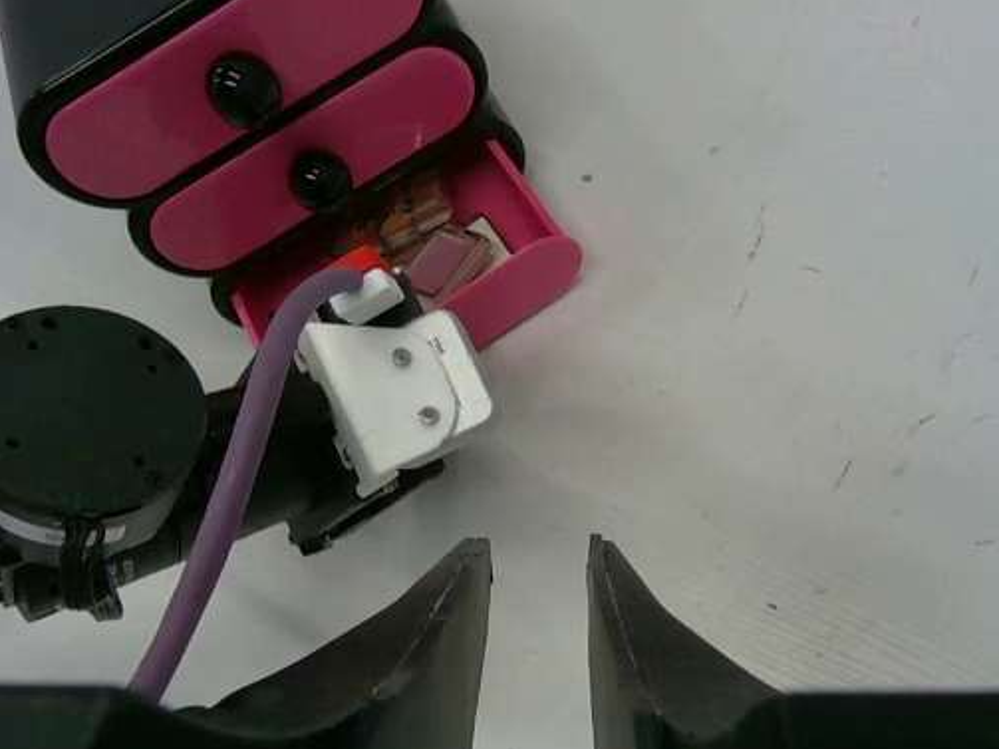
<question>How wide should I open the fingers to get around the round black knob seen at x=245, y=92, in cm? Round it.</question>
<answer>It's about 3 centimetres across.</answer>
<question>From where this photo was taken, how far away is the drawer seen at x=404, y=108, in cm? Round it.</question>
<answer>The drawer seen at x=404, y=108 sits about 38 centimetres away.</answer>
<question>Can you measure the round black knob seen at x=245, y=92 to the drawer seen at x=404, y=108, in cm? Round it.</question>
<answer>About 8 centimetres, straight-line.</answer>
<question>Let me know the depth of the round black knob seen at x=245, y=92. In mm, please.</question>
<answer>It's roughly 318 millimetres from the lens.</answer>
